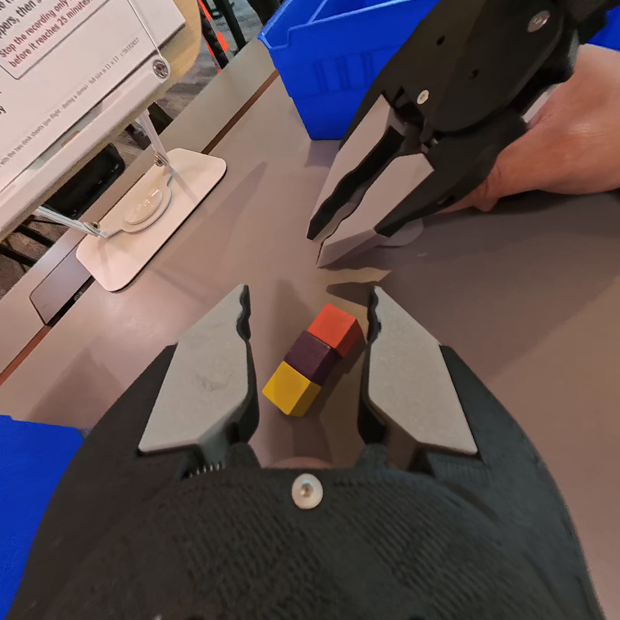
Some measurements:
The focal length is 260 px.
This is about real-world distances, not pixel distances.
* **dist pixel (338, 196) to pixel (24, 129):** 24.4 centimetres
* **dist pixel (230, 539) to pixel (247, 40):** 390.3 centimetres
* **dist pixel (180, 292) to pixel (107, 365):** 10.4 centimetres
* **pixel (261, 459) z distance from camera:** 17.9 centimetres
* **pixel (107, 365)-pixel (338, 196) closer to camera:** pixel (338, 196)
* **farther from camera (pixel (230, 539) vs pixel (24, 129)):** pixel (24, 129)
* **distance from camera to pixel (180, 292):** 27.8 centimetres
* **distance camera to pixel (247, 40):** 267.5 centimetres
